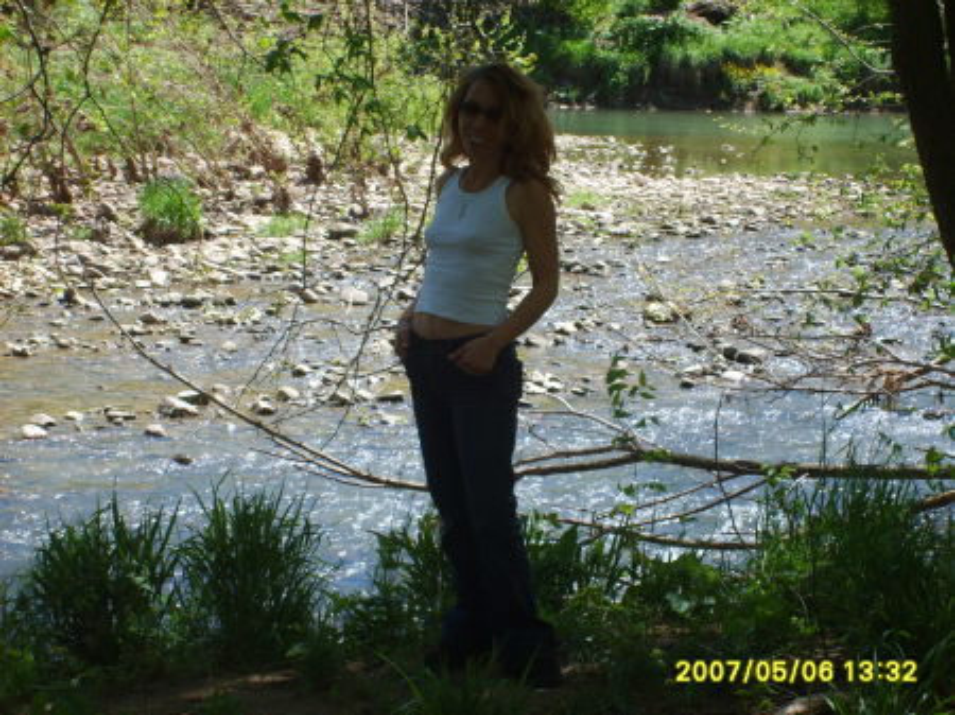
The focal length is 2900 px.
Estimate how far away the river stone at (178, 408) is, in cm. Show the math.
Opposite edges: (159, 405), (199, 413)
Real span ≈ 26.0 cm
Span in the image = √((199 - 159)² + (413 - 405)²) = 41 px
Distance from the camera = focal length × real span / span in the image = 2900 × 26.0 / 41 = 1839.0 cm
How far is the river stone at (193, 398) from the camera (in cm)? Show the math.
Opposite edges: (178, 393), (209, 403)
Real span ≈ 20.8 cm
Span in the image = √((209 - 178)² + (403 - 393)²) = 33 px
Distance from the camera = focal length × real span / span in the image = 2900 × 20.8 / 33 = 1827.9 cm
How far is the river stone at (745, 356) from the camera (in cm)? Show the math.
Opposite edges: (720, 350), (765, 356)
Real span ≈ 29.0 cm
Span in the image = √((765 - 720)² + (356 - 350)²) = 45 px
Distance from the camera = focal length × real span / span in the image = 2900 × 29.0 / 45 = 1868.9 cm
